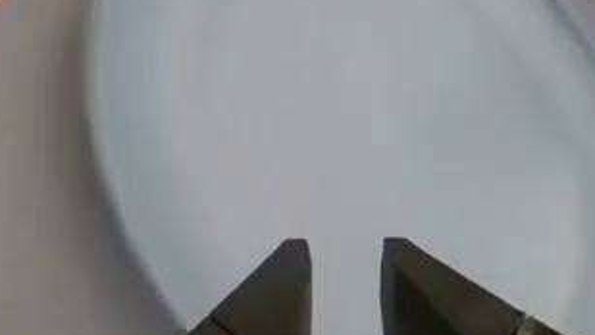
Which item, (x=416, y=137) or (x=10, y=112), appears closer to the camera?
(x=10, y=112)

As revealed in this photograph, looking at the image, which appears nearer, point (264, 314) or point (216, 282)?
point (264, 314)

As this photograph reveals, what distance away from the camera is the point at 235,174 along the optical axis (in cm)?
20.4

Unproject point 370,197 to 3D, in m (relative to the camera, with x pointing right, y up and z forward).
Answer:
(0.027, -0.011, 0.230)

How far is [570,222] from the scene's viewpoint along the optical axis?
0.904 ft

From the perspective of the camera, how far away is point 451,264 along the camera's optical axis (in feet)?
0.77

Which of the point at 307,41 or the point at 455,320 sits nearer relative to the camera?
the point at 455,320

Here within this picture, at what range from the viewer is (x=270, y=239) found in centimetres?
20.1

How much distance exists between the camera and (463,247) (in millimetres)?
242

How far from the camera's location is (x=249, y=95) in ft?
0.72

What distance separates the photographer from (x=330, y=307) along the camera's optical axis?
0.20 metres

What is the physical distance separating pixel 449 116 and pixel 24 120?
16.9cm

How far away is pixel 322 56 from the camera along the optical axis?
24.3cm

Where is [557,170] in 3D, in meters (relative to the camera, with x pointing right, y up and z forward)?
(0.118, -0.001, 0.284)

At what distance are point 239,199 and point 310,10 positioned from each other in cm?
9.1

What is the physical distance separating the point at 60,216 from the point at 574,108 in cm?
24.2

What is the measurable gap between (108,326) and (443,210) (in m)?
0.13

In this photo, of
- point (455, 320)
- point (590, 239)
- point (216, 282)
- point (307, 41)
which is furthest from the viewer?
point (590, 239)

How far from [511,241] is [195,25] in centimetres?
15.2

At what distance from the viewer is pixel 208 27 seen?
0.715 feet

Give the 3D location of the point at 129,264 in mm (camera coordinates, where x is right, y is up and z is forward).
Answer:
(-50, -29, 185)

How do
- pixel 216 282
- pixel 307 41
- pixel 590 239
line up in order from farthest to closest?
pixel 590 239, pixel 307 41, pixel 216 282

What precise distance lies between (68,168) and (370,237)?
4.13 inches
